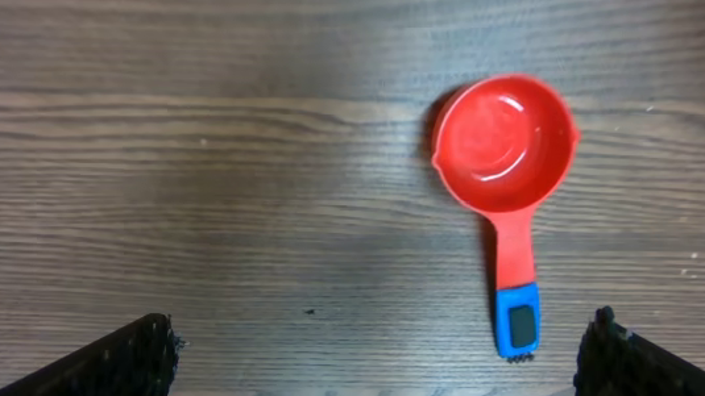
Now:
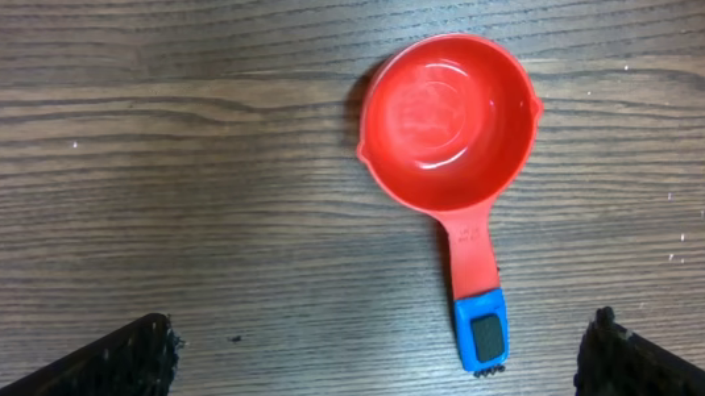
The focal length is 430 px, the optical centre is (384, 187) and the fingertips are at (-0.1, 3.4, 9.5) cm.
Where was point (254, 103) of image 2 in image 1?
[346, 117]
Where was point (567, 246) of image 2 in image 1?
[593, 255]
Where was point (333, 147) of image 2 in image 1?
[405, 157]
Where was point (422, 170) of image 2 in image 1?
[477, 180]
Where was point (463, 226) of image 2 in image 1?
[509, 227]
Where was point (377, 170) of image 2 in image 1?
[445, 176]
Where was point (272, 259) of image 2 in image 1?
[346, 246]
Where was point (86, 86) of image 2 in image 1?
[217, 96]
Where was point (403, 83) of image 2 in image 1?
[468, 110]
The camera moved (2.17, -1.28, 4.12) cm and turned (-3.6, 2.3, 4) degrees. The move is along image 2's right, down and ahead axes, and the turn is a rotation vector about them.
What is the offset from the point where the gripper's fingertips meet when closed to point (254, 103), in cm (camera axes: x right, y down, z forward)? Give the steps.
Same point in image 1: (346, 117)
Lens distortion: small
Corrected for the turn = (346, 117) rotated by (3.6, -2.3, -4) degrees = (322, 92)
Shift in x = 322 - 254 = 68 px
Pixels from centre = 322 - 384 = -62 px
Depth = (focal length * move right - pixels from centre * move ahead) / shift = (430 * 2.17 - (-62) * 4.12) / 68 = (933.1 - (-255.44)) / 68 = 1188.54 / 68 = 17.5 cm
Right of the camera = (x - centre x) * depth / focal length = (254 - 384) * 17.5 / 430 = -5.3 cm
Down from the camera = (y - centre y) * depth / focal length = (103 - 187) * 17.5 / 430 = -3.4 cm
From the fingertips = (right, down, depth) - fingertips = (-5.3, -3.4, 17.5) - (-0.1, 3.4, 9.5) = (-5.2, -6.8, 8.0) cm
Is that point where the fingertips would close? no
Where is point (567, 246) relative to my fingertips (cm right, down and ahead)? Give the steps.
Same point in image 1: (593, 255)
Lens distortion: small
Corrected for the turn = (593, 255) rotated by (3.6, -2.3, -4) degrees = (574, 213)
Shift in y = 213 - 246 = -33 px
Pixels from centre = 213 - 187 = 26 px
Depth = (focal length * move down - pixels from centre * move ahead) / shift = (430 * (-1.28) - 26 * 4.12) / (-33) = (-550.4 - 107.12) / (-33) = -657.52 / (-33) = 19.9 cm
Right of the camera = (x - centre x) * depth / focal length = (567 - 384) * 19.9 / 430 = 8.5 cm
Down from the camera = (y - centre y) * depth / focal length = (246 - 187) * 19.9 / 430 = 2.7 cm
From the fingertips = (right, down, depth) - fingertips = (8.5, 2.7, 19.9) - (-0.1, 3.4, 9.5) = (8.6, -0.7, 10.4) cm
Is that point where the fingertips would close? no
